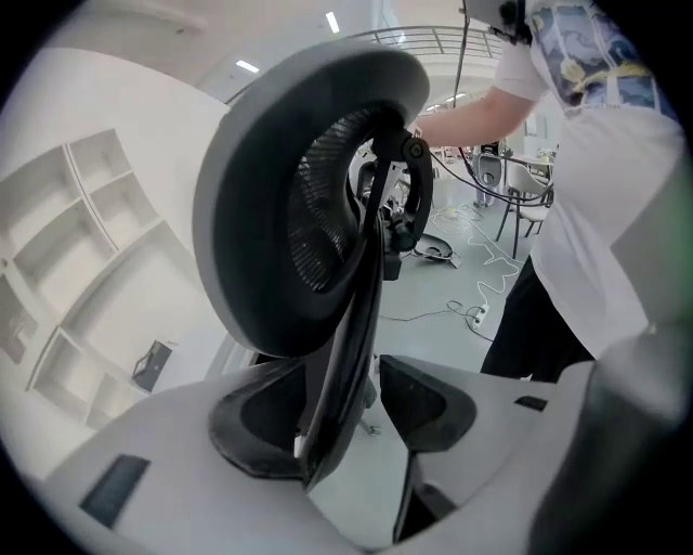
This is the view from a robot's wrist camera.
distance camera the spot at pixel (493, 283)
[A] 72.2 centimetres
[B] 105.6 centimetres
[B] 105.6 centimetres

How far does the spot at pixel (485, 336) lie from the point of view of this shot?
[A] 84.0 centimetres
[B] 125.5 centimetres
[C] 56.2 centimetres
[A] 84.0 centimetres

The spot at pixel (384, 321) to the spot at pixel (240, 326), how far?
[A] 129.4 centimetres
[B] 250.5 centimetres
[A] 129.4 centimetres

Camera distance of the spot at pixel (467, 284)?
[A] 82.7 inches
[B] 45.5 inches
[B] 45.5 inches

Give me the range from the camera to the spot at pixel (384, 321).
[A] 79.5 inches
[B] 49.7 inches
[B] 49.7 inches

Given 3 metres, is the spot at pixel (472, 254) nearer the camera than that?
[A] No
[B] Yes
[B] Yes

